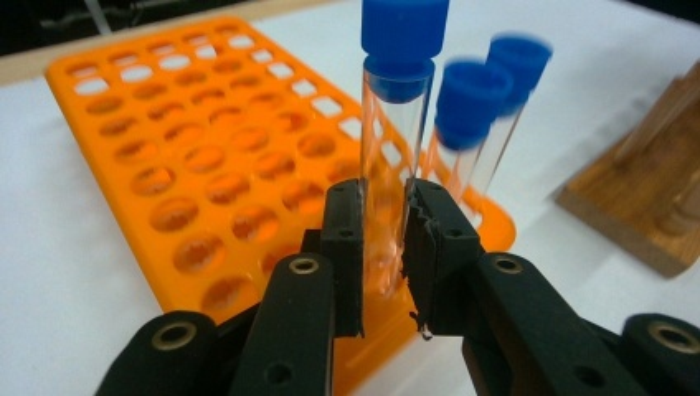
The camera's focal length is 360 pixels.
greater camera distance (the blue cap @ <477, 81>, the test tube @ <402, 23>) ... the blue cap
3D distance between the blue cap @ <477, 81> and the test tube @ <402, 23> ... 0.03 metres
